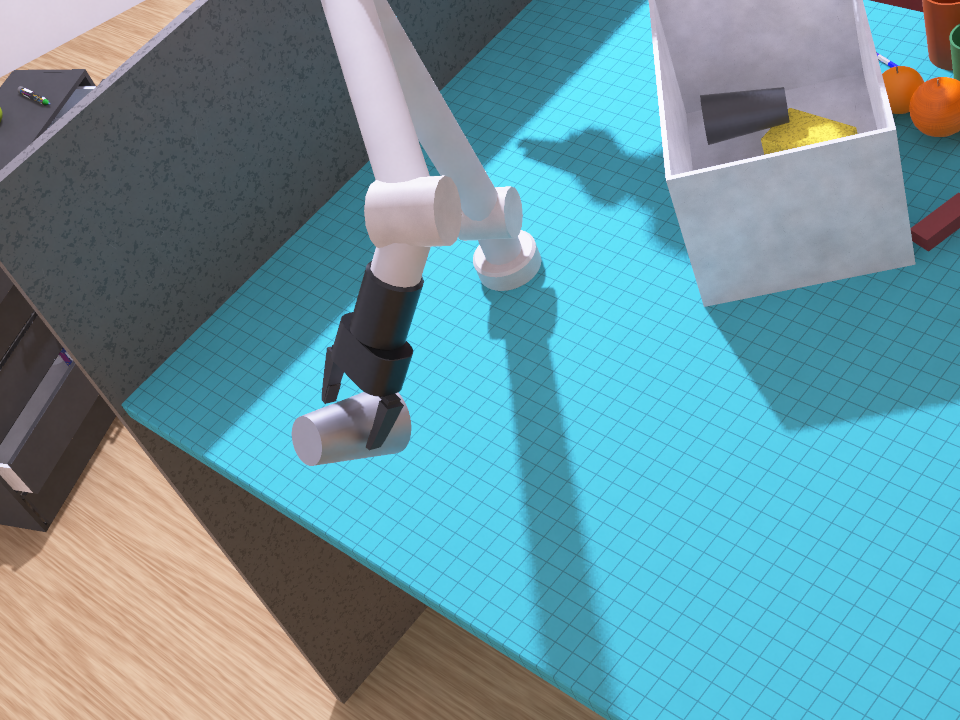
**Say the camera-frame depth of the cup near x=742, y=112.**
Its depth is about 1.97 m.

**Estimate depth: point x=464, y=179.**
Roughly 1.87 m.

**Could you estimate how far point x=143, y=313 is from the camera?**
I'd estimate 2.08 m.

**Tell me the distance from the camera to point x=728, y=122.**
Close to 1.98 m.

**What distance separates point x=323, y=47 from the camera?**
Around 2.15 m.

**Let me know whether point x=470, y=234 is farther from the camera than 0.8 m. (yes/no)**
yes

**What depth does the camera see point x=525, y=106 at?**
I'd say 2.26 m.

